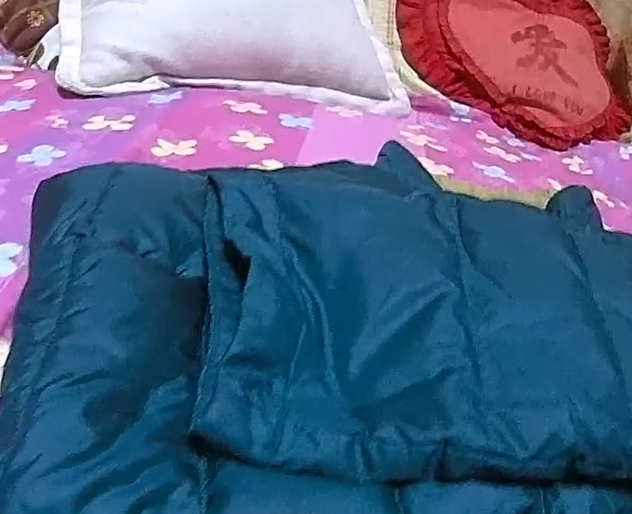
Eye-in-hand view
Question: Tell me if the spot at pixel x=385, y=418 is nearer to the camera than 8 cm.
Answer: no

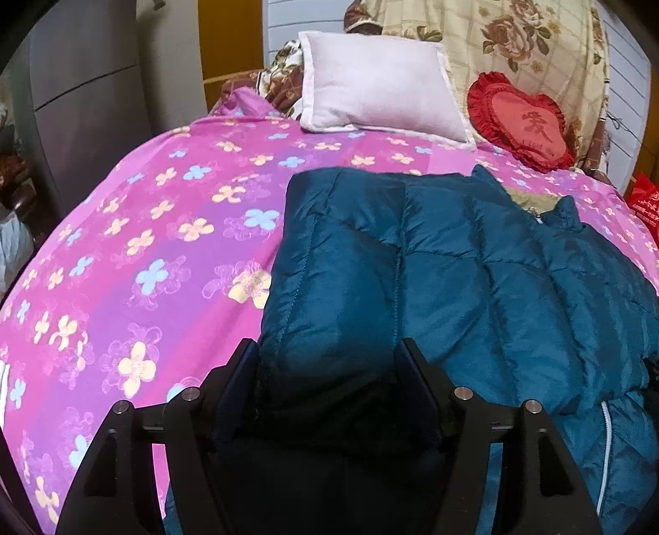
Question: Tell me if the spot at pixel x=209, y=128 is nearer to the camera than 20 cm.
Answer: no

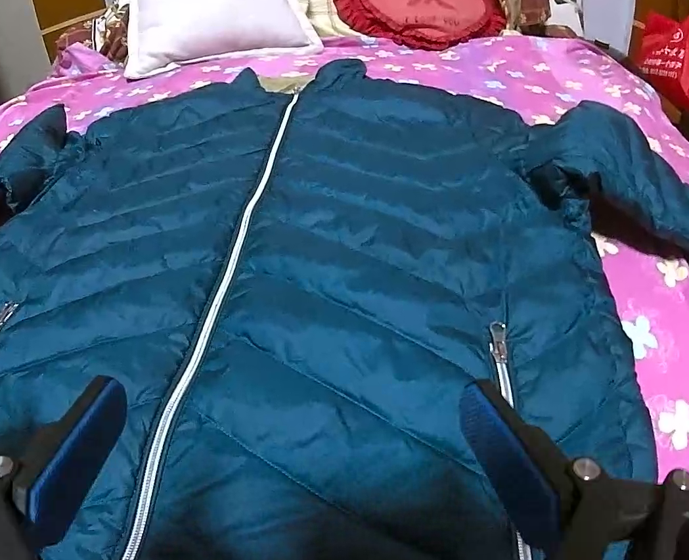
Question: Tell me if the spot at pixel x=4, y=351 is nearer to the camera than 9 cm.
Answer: no

